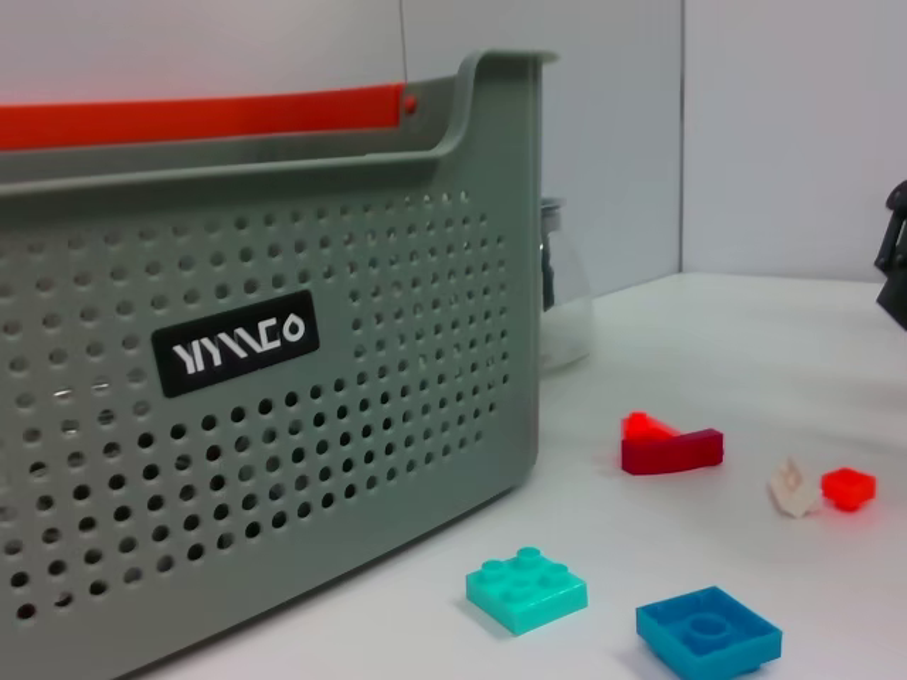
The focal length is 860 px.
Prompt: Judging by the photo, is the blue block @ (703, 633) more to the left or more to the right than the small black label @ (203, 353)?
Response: right

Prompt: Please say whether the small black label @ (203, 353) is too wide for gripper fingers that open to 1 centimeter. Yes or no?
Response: yes

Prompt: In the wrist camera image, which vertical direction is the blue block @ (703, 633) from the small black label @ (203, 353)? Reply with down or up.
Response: down

